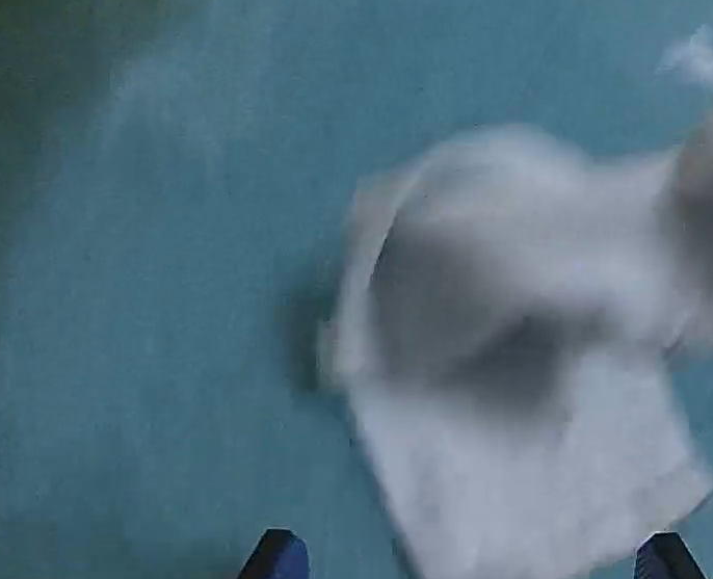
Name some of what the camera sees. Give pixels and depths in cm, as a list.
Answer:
- teal sheet (91,315): 18.1 cm

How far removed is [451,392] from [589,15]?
0.602 ft

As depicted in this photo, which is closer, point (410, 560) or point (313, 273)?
point (410, 560)

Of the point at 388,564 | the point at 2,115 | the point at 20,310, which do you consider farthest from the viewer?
the point at 2,115

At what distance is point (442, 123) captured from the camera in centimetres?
21.6

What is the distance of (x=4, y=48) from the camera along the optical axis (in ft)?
0.744

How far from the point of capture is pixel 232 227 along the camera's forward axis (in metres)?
0.195

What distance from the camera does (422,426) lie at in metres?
0.166

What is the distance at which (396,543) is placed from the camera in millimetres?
157

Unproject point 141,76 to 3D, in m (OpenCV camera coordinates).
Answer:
(-0.081, -0.080, 0.219)

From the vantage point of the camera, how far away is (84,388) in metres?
0.171

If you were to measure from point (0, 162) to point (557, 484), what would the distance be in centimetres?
21.4

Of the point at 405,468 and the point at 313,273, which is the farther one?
the point at 313,273

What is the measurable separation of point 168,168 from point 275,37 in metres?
0.068

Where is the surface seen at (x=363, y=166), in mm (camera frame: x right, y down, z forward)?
(2, -40, 206)

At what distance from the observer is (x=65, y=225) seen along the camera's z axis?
0.634ft

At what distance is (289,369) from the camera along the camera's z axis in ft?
0.580

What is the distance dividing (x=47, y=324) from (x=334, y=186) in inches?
3.90
